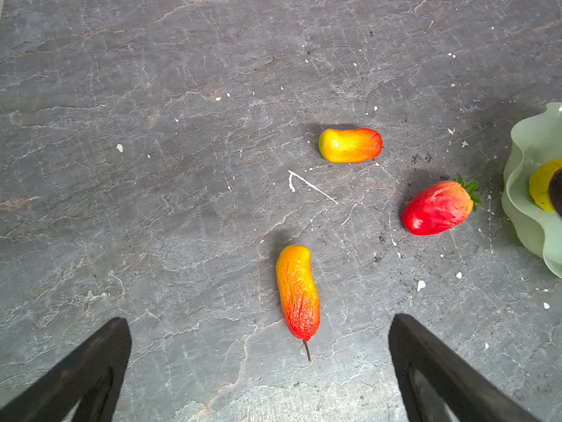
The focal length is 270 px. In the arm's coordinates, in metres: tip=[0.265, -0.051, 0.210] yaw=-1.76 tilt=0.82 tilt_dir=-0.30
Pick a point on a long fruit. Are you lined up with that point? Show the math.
Long fruit: at (300, 301)
Where the gripper would land, going straight down: (237, 305)
Error right in the image ≈ 0.057 m
Error up in the image ≈ 0.004 m
Image right, in the arm's axes = (cos(yaw), sin(yaw)) = (cos(-1.76), sin(-1.76)) = (-0.188, -0.982)
Image up, in the arm's axes = (-sin(yaw), cos(yaw)) = (0.982, -0.188)
Move = error right × image right + error up × image up = 0.057 × (-0.188, -0.982) + 0.004 × (0.982, -0.188) = (-0.007, -0.057) m
Goal = tip + move = (0.265, -0.051) + (-0.007, -0.057) = (0.258, -0.108) m
Length of the move = √((-0.007)² + (-0.057)²) = 0.057 m
Lined up (within 0.02 m)? 0.057 ≥ 0.02, so no
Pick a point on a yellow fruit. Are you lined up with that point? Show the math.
Yellow fruit: at (541, 177)
Where the gripper would land, going straight down: (237, 305)
Error right in the image ≈ 0.359 m
Error up in the image ≈ 0.131 m
Image right, in the arm's axes = (cos(yaw), sin(yaw)) = (cos(-1.76), sin(-1.76)) = (-0.188, -0.982)
Image up, in the arm's axes = (-sin(yaw), cos(yaw)) = (0.982, -0.188)
Move = error right × image right + error up × image up = 0.359 × (-0.188, -0.982) + 0.131 × (0.982, -0.188) = (0.061, -0.377) m
Goal = tip + move = (0.265, -0.051) + (0.061, -0.377) = (0.326, -0.428) m
Length of the move = √(0.061² + (-0.377)²) = 0.382 m
Lined up (within 0.02 m)? 0.382 ≥ 0.02, so no
